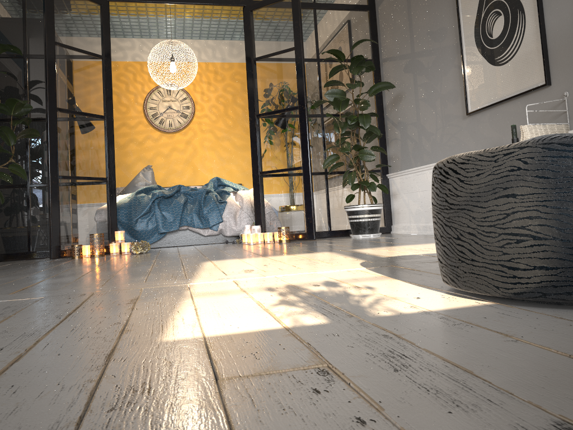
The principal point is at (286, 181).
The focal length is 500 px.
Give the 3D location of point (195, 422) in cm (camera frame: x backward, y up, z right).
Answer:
(-53, -26, -10)

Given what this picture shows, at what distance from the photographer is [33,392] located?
2.17 feet

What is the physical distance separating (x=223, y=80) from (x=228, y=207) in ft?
9.92

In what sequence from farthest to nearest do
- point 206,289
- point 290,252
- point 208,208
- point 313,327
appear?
point 208,208 > point 290,252 > point 206,289 > point 313,327

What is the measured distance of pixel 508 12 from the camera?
3.17 m

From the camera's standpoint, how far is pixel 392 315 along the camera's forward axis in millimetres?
1008

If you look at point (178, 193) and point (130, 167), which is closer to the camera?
point (178, 193)

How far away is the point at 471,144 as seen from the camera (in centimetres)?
365

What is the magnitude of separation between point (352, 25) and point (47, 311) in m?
4.47

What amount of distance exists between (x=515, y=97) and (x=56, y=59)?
350cm

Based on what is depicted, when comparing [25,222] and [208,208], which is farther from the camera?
[208,208]

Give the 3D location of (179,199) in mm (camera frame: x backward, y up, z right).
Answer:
(-5120, -185, -1108)

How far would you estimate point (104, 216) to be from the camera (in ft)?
14.2

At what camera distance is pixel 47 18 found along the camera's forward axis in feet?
13.2

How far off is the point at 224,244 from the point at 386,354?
13.8 feet

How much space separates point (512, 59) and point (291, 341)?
2909 millimetres

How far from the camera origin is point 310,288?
1462mm

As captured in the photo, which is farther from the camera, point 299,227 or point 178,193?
point 178,193

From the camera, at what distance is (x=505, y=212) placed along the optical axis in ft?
3.34

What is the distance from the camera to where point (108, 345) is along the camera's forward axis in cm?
91

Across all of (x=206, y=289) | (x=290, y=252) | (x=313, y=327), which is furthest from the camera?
(x=290, y=252)

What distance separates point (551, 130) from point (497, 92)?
64 cm

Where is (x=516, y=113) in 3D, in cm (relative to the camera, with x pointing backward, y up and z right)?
(-317, 43, 148)
